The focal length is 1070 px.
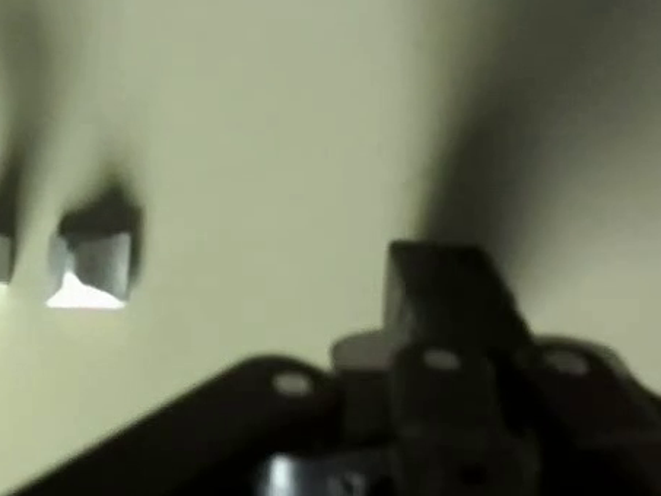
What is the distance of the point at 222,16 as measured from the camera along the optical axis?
8.69 inches

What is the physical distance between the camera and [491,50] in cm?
21.2

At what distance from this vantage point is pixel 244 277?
215 millimetres

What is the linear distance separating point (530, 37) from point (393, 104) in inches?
1.14

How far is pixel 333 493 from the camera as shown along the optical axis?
0.123m

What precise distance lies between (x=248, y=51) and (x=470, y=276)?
85mm

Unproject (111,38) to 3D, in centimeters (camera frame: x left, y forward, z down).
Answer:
(4.7, 22.4, -4.5)

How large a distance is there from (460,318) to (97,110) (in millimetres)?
111

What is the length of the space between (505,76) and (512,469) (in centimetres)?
12.4

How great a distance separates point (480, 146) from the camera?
0.689ft

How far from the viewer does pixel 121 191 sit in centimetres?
22.1

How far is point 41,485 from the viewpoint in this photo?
10.0 centimetres

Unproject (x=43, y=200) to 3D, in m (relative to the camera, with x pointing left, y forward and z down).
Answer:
(0.061, 0.224, -0.010)

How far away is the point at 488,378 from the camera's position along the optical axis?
0.417 feet

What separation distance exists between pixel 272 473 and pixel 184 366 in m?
0.104

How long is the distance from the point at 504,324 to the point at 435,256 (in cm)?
2.4

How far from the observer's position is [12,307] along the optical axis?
224 mm

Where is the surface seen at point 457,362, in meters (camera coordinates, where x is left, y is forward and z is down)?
(-0.015, 0.129, 0.014)
